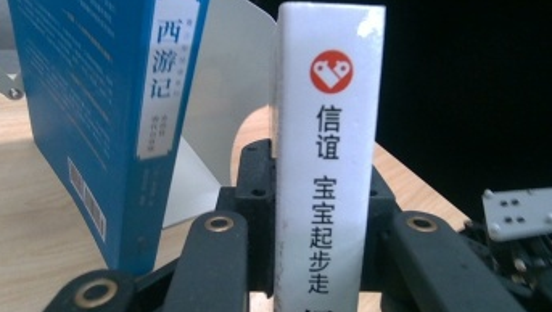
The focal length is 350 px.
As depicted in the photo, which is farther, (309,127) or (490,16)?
(490,16)

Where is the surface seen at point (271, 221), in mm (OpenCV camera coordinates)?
(-1, 15, 82)

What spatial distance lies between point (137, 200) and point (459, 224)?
1.358 ft

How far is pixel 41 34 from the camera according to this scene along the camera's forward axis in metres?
0.21

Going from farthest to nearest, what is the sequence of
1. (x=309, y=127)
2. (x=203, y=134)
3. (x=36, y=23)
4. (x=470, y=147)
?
(x=470, y=147) > (x=203, y=134) > (x=36, y=23) > (x=309, y=127)

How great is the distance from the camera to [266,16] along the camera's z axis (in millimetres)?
265

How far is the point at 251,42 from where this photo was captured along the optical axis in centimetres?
28.3

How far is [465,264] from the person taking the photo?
0.06m

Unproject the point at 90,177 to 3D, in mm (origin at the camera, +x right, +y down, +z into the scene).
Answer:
(-122, 14, 223)

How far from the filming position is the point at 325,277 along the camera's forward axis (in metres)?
0.08

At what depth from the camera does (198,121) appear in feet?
1.17

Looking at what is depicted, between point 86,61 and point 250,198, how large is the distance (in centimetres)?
14.4

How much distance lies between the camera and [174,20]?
0.442 feet

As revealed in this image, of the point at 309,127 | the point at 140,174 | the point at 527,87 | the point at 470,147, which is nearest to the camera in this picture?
the point at 309,127

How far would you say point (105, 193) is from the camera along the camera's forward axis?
0.687 ft

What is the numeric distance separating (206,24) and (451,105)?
0.76m

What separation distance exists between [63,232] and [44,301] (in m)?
0.05

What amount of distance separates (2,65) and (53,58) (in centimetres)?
148.3

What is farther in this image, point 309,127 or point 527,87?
point 527,87

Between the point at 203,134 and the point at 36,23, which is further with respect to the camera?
the point at 203,134

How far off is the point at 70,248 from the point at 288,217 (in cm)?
24.0

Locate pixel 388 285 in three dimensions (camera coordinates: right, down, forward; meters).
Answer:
(0.025, 0.029, 0.079)

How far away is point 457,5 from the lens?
2.864ft
